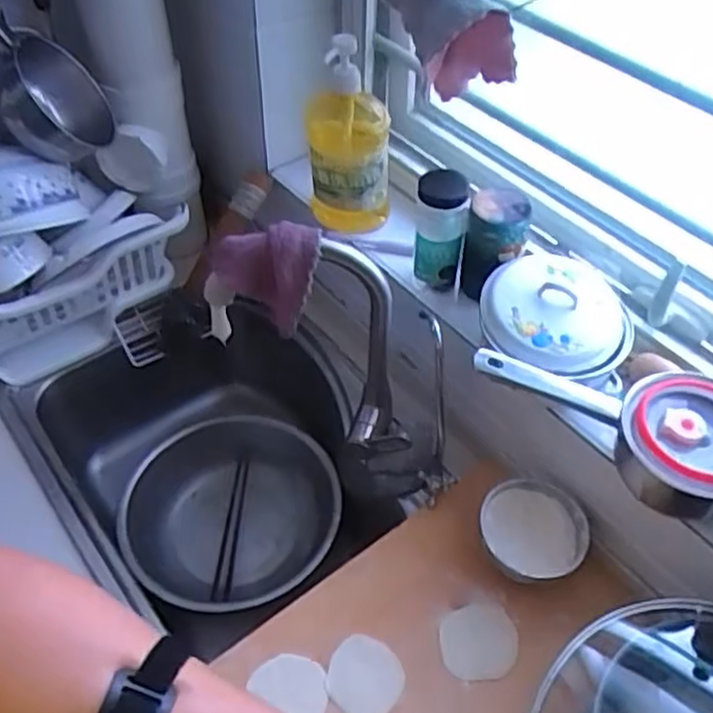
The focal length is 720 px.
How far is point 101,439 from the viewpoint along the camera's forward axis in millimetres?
1174

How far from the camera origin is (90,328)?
107.2cm

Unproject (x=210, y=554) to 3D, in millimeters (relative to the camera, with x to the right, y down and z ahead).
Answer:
(-220, 298, 1093)

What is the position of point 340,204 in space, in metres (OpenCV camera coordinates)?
(-0.021, -0.205, 0.963)

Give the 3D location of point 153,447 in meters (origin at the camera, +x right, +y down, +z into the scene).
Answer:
(-0.329, 0.147, 1.171)

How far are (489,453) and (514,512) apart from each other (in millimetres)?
128

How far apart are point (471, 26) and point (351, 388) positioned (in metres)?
0.523

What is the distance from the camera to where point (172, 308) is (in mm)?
1104

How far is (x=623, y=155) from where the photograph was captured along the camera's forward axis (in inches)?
39.73

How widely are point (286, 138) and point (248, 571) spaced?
0.768 meters

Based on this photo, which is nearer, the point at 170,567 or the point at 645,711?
the point at 645,711

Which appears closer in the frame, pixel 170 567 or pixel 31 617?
pixel 31 617

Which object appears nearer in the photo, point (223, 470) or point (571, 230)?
point (571, 230)

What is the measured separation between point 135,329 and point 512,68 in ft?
2.223

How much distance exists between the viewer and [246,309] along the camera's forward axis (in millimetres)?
1180

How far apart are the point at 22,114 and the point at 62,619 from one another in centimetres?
70.3

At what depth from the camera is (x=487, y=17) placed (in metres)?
0.713

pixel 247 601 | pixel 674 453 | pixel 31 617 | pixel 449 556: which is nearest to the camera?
pixel 31 617

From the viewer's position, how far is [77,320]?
1055 millimetres

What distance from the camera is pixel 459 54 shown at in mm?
756

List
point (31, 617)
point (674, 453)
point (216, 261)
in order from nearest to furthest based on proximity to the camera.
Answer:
point (31, 617) < point (674, 453) < point (216, 261)

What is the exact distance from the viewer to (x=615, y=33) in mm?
845

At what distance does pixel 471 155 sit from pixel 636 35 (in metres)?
0.254
